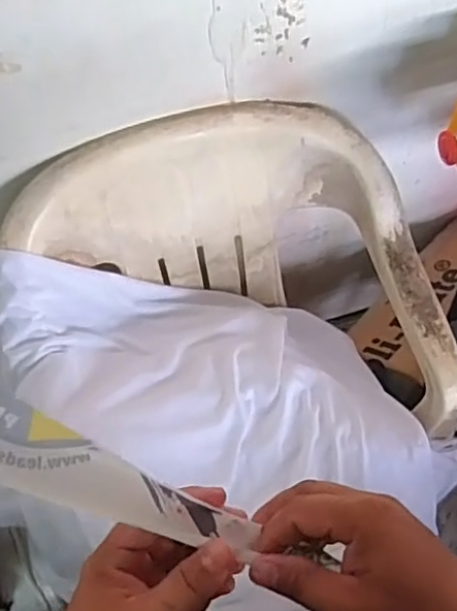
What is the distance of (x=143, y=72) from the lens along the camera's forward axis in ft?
2.52

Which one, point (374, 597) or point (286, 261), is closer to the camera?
point (374, 597)

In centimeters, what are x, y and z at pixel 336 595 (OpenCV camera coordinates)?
(5.2, 13.9, 29.0)

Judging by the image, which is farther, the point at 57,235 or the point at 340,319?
the point at 340,319

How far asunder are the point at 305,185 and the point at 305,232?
0.22 metres

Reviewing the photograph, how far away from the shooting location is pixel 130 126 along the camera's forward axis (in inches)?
31.65

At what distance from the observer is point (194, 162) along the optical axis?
86.1cm

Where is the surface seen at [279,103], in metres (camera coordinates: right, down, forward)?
(0.067, -0.250, 0.846)

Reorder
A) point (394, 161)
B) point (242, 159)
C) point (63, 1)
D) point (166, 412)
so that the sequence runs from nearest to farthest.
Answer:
point (63, 1) < point (166, 412) < point (242, 159) < point (394, 161)

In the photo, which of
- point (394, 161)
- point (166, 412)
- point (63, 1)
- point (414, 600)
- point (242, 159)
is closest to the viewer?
point (414, 600)

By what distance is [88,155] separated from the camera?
31.82 inches

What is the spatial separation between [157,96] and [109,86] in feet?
0.18

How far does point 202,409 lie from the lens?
2.669 feet

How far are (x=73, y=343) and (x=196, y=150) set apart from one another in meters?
0.29

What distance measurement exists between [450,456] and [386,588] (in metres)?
0.67

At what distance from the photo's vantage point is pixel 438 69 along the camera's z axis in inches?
39.99

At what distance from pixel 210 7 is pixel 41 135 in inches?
9.46

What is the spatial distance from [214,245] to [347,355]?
0.897 ft

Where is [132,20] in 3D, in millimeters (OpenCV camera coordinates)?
(-96, -289, 717)

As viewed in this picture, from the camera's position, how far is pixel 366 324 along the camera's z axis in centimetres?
107.4

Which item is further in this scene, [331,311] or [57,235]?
[331,311]

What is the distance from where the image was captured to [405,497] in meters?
0.81

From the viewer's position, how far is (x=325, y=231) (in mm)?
1139
